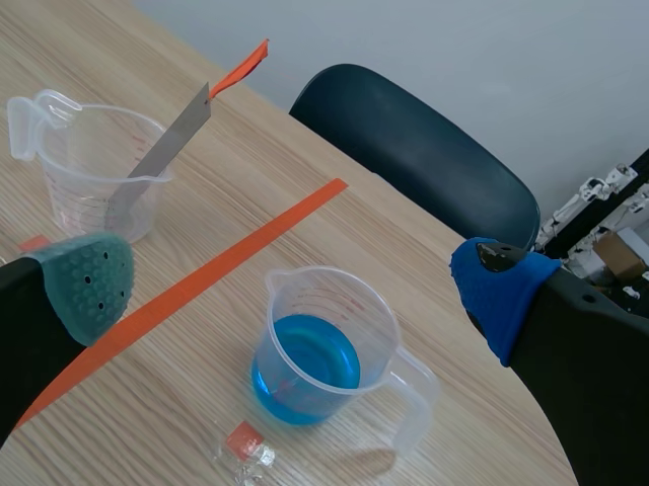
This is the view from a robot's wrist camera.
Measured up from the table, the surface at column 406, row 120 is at 4.5 centimetres.
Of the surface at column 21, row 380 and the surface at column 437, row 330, the surface at column 21, row 380 is higher.
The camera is 28.8 centimetres above the table.
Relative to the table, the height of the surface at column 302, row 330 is 2.9 centimetres.
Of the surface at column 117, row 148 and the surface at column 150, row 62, the surface at column 117, row 148 is higher.
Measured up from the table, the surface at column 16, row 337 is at 20.5 centimetres.
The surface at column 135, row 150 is 5.5 centimetres above the table.
